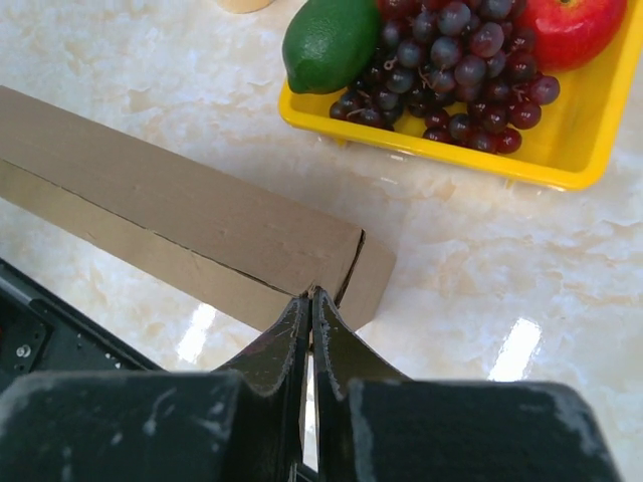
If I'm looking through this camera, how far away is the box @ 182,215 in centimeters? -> 19 cm
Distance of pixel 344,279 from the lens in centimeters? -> 19 cm
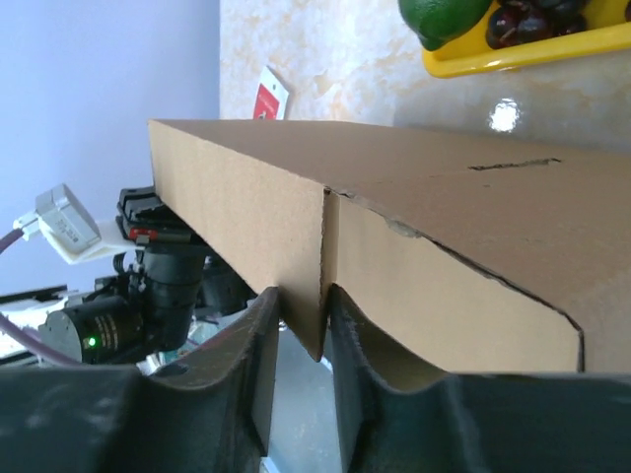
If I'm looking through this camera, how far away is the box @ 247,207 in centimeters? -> 17 cm
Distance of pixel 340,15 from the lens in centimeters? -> 45 cm
